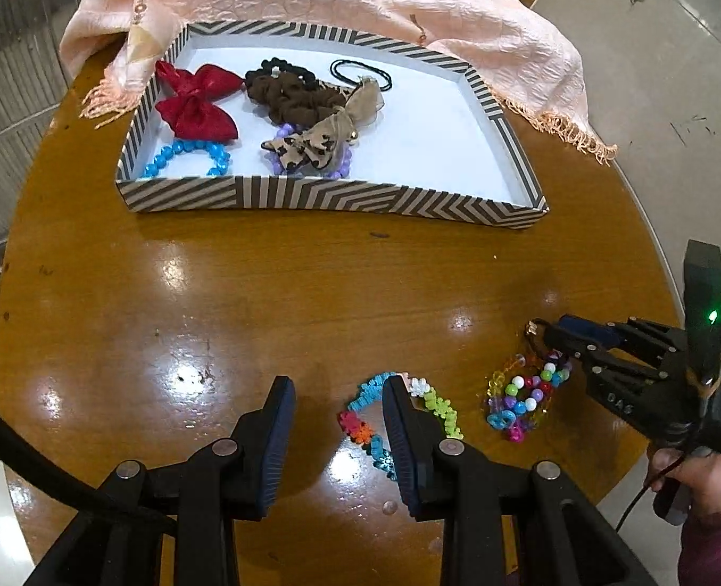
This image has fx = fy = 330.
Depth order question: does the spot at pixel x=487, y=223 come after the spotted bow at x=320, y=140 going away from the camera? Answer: Yes
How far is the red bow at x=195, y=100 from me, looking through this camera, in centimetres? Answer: 19.3 centimetres
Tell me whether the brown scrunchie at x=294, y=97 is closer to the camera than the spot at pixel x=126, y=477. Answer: No
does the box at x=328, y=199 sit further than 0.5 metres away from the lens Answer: No
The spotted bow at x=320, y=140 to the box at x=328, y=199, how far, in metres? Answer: 0.041 metres
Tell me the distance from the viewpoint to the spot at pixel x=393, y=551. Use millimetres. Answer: 154 millimetres
